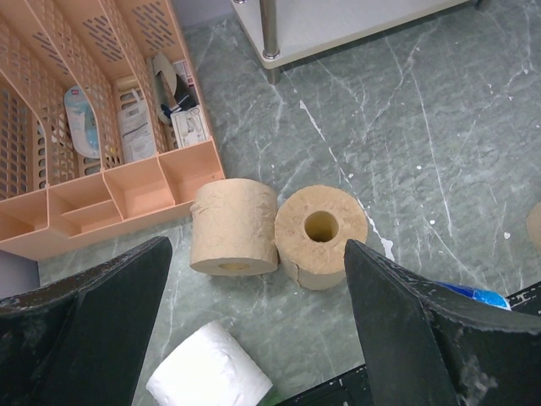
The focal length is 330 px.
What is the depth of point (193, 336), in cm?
36.7
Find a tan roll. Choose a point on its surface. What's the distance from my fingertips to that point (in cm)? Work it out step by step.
Where the fingertips would meet: pixel (272, 247), depth ≈ 14.9 cm
Tan roll: pixel (233, 211), depth ≈ 41.3 cm
Forward = object depth − fingertip depth = 41.3 − 14.9 = 26.4 cm
Right of the fingertips ≈ -4.6 cm
Down from the fingertips ≈ -1.2 cm
Straight-line distance = √(forward² + right² + down²) = √(26.4² + (-4.6)² + (-1.2)²) = 26.8 cm
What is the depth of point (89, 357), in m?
0.08
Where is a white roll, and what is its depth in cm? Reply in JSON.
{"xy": [207, 371], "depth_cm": 34.9}
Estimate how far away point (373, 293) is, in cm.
11.0
